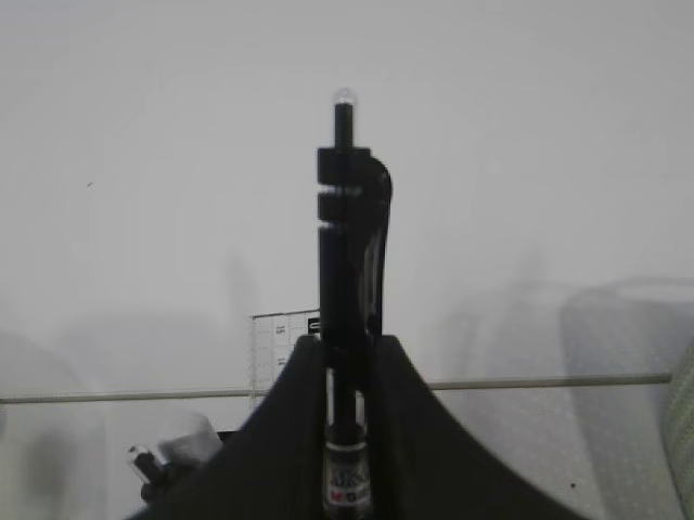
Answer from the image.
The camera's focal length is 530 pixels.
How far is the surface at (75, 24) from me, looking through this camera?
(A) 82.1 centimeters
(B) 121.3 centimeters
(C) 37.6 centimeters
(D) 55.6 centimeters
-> (D) 55.6 centimeters
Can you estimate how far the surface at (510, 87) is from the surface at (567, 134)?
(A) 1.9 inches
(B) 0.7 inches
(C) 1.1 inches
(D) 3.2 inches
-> (D) 3.2 inches
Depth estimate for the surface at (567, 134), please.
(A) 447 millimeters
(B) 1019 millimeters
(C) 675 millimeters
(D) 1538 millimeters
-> (A) 447 millimeters
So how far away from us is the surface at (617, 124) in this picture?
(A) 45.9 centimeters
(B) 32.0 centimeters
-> (A) 45.9 centimeters
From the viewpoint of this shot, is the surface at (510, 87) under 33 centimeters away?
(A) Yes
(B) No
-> (B) No
